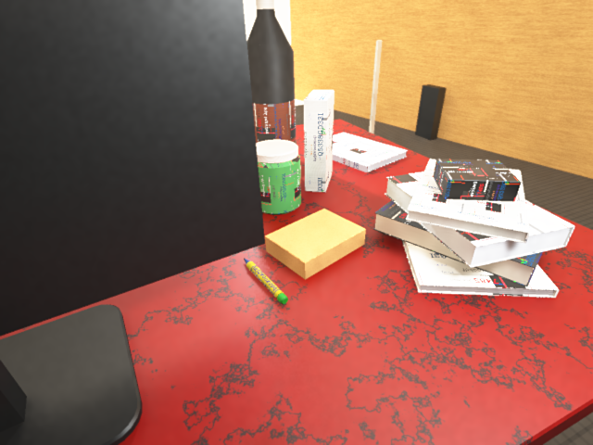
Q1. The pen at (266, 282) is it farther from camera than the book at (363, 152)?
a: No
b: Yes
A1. a

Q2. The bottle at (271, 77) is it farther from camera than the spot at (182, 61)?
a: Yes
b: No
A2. a

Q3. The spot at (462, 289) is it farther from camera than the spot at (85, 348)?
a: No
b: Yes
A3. b

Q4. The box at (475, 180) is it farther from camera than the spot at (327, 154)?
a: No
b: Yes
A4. a

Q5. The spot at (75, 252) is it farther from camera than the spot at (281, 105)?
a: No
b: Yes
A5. a

